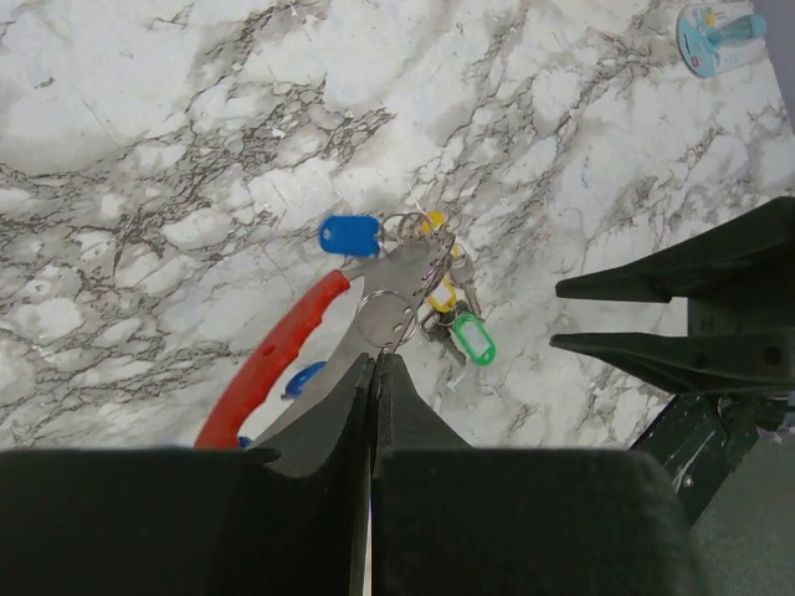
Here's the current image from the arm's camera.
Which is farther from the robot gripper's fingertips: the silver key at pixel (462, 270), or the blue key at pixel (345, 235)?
The silver key
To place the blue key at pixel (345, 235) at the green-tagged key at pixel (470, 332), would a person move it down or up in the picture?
Down
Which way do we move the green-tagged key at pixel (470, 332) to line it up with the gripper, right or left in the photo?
Left
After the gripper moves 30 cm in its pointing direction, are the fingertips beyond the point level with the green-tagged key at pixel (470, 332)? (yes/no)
Yes
